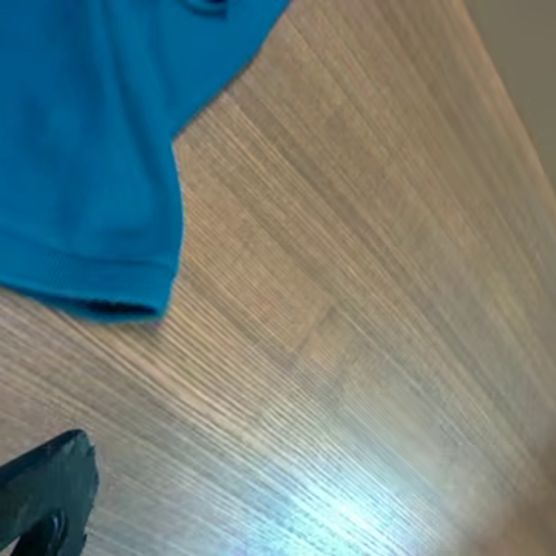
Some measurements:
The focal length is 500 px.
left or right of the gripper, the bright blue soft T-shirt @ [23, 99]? left
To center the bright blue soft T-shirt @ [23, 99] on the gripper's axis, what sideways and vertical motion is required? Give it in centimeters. left by 11.8 centimeters / up by 5.1 centimeters
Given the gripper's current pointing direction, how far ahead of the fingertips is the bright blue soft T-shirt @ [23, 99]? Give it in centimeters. 12.5 centimeters
